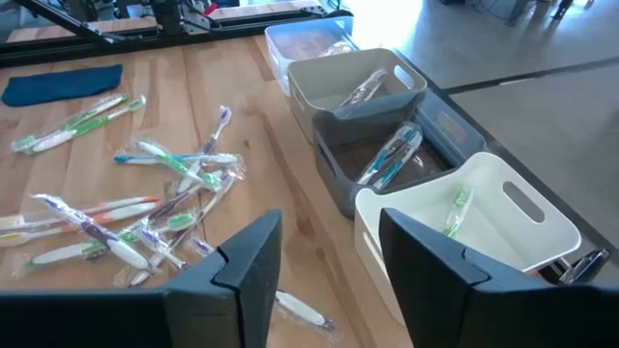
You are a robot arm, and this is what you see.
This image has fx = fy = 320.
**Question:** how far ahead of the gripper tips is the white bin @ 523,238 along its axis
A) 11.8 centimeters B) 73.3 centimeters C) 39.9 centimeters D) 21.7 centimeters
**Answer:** D

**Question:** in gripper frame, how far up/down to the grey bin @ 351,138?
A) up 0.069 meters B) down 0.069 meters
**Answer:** B

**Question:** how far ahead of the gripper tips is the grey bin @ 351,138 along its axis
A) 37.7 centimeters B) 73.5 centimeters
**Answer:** A

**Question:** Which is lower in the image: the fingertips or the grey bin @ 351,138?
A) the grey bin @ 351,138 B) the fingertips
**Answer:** B

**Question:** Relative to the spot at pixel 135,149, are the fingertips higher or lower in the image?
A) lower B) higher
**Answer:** A

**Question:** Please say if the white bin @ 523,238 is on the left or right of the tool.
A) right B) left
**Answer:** A

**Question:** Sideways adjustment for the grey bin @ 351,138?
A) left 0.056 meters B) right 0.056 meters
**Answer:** B

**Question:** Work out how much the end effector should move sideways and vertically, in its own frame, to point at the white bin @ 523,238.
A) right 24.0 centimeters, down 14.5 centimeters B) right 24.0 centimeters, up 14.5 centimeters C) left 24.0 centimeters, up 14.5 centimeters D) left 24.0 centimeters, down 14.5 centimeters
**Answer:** A

